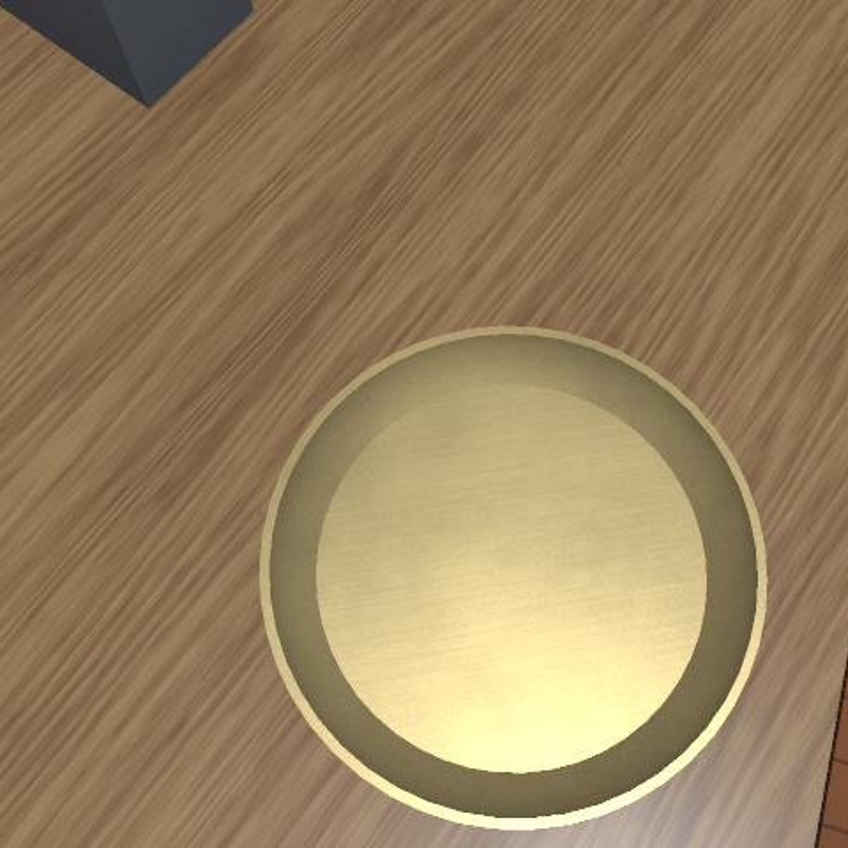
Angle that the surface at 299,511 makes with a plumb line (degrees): 43°
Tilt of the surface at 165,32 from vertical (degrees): 0°
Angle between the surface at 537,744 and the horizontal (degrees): 0°
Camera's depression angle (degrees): 70°
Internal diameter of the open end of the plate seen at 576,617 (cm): 13 centimetres
